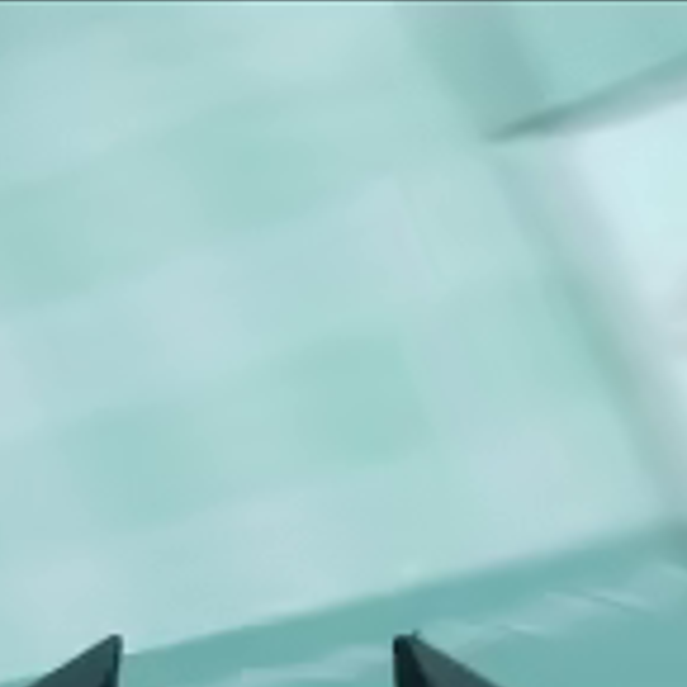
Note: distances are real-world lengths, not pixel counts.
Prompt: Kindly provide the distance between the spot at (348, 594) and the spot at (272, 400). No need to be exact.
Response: 0.07 meters.

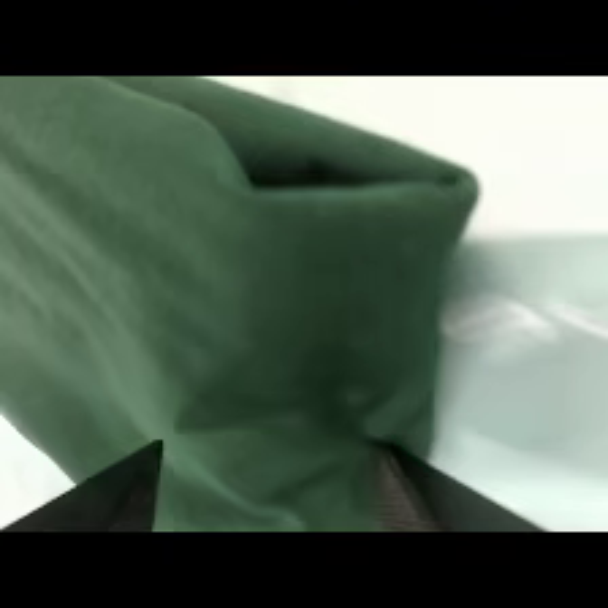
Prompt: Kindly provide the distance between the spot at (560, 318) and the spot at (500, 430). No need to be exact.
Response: 0.03 meters.

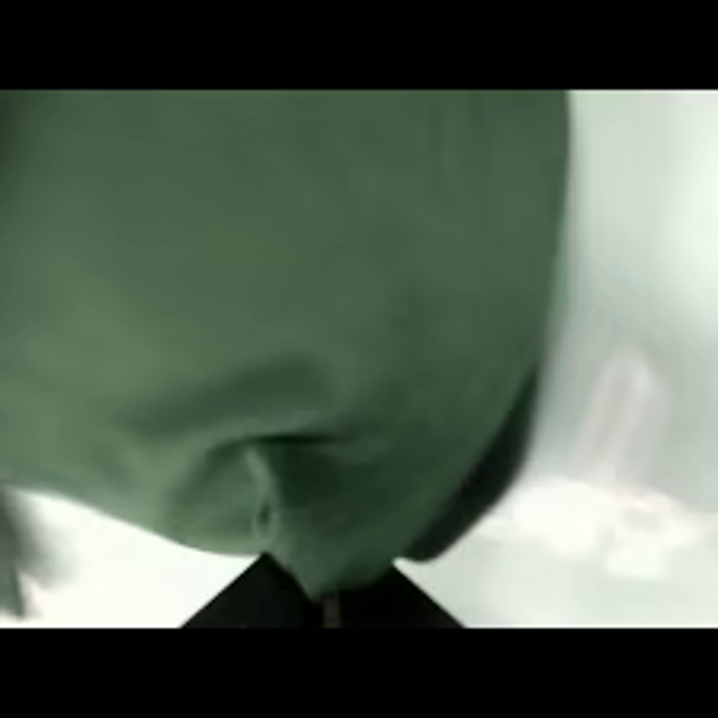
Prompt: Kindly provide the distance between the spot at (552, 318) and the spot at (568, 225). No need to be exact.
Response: 0.02 meters.

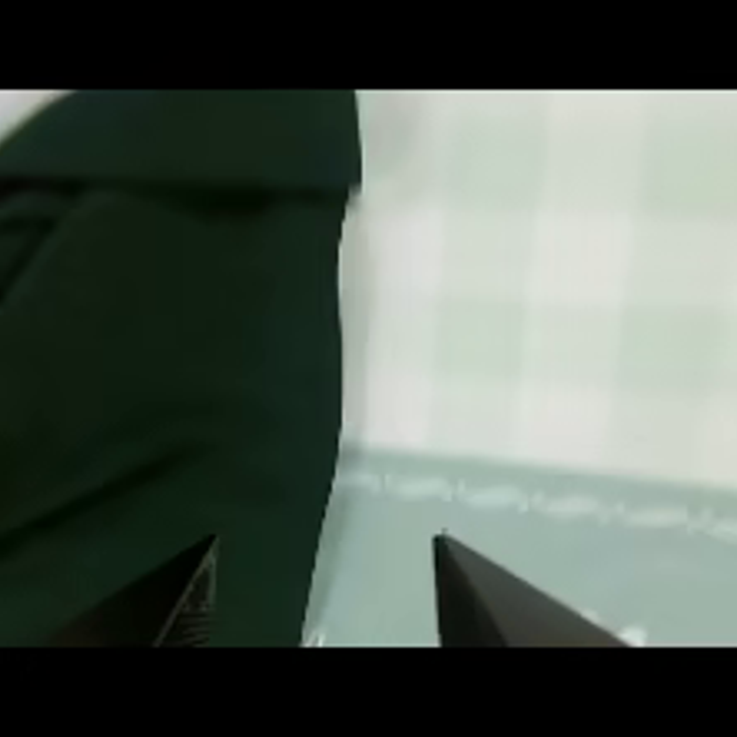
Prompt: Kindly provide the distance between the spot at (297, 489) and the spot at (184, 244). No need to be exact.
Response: 0.13 meters.

